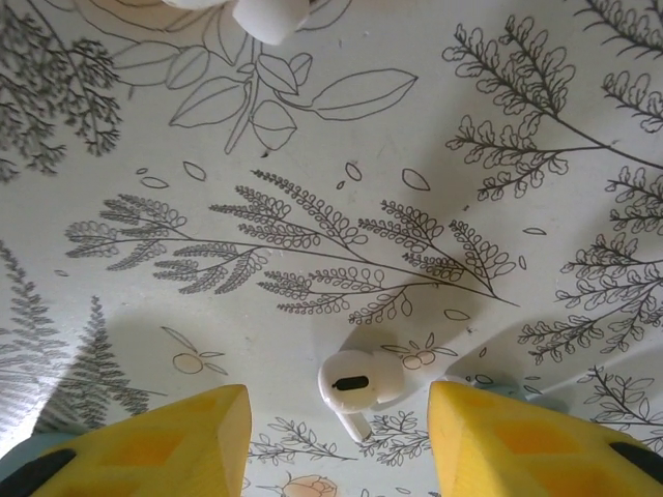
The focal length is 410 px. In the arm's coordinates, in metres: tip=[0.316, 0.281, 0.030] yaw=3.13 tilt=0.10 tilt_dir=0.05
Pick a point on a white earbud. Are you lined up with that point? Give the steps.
White earbud: at (357, 380)
Going straight down, the gripper lands at: (342, 375)
Gap right in the picture ≈ 0.003 m
Gap up in the picture ≈ -0.001 m
Picture right, in the arm's axes = (cos(yaw), sin(yaw)) = (cos(3.13), sin(3.13)) = (-1.000, 0.012)
Picture up, in the arm's axes = (-sin(yaw), cos(yaw)) = (-0.012, -1.000)
Move = gap right × picture right + gap up × picture up = 0.003 × (-1.000, 0.012) + (-0.001) × (-0.012, -1.000) = (-0.003, 0.001) m
Target = tip + move = (0.316, 0.281) + (-0.003, 0.001) = (0.313, 0.282) m
Distance to move = √((-0.003)² + 0.001²) = 0.003 m
Lined up (within 0.02 m)? 0.003 < 0.02, so yes
